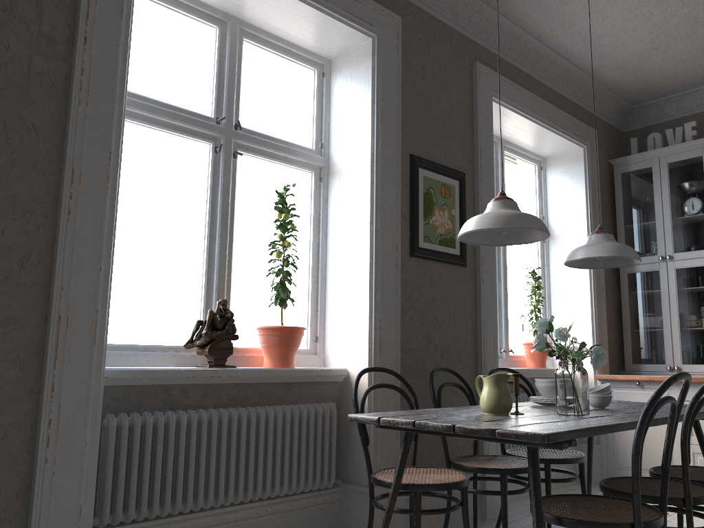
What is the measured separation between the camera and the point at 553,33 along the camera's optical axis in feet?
14.5

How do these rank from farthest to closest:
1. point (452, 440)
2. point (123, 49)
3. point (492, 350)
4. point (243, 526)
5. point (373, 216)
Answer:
point (492, 350)
point (452, 440)
point (373, 216)
point (243, 526)
point (123, 49)

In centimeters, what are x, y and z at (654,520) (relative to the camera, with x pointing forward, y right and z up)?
(195, 89, -82)

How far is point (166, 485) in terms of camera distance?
249 centimetres

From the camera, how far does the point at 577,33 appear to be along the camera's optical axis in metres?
4.41

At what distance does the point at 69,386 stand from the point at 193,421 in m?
0.60

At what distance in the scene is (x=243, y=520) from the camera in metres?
2.79

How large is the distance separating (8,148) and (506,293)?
3.60m

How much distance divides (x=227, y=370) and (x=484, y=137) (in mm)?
2365

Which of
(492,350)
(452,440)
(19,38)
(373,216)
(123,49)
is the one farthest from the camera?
(492,350)

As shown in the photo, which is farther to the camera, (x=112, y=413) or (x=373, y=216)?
(x=373, y=216)

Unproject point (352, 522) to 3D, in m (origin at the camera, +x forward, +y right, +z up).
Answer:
(3.11, -0.13, -1.32)

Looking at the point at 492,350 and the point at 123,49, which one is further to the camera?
the point at 492,350

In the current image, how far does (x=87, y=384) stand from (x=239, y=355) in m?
0.96

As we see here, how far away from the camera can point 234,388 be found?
2867 mm

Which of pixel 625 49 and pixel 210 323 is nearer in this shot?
pixel 210 323

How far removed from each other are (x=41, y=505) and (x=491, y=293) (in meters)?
2.77

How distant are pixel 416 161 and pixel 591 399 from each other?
5.38 feet

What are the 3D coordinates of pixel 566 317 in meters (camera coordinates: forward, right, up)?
(5.14, 1.59, -0.46)

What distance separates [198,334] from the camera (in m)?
2.82

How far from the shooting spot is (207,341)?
2797 mm

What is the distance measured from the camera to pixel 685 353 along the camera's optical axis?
4.86 metres

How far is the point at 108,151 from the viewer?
2322 mm
